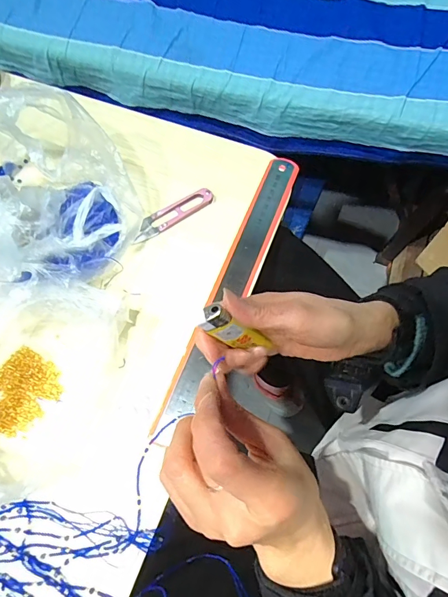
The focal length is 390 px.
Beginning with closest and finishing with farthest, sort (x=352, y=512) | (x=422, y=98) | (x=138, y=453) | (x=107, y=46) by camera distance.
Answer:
(x=138, y=453) < (x=352, y=512) < (x=422, y=98) < (x=107, y=46)

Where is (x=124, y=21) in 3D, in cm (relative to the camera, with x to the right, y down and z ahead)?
(-14.3, -40.0, 56.1)

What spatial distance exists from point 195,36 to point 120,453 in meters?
0.563

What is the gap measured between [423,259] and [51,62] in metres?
0.633

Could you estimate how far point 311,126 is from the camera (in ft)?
1.811

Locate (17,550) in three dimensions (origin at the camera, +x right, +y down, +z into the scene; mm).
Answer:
(-167, 203, 313)

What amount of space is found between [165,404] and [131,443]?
0.044 meters

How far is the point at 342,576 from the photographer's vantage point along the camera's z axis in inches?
9.60

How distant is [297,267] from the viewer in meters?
0.459

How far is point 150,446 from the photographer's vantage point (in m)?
0.337

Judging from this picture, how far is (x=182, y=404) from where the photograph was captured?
351 mm

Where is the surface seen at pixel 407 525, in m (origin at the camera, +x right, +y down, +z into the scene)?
(0.118, 0.147, 0.251)

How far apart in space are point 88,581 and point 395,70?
658 millimetres

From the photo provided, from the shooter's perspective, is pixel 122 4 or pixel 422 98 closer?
pixel 422 98

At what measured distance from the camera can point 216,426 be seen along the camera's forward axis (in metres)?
0.185

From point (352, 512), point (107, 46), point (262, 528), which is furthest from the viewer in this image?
point (107, 46)

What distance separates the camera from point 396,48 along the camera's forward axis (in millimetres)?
527

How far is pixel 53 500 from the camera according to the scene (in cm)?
32.6

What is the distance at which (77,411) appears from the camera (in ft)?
1.154

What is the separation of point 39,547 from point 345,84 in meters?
0.615

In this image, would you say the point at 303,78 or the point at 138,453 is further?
the point at 303,78

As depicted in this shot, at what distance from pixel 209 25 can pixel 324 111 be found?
0.703 ft

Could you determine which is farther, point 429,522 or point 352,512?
point 352,512
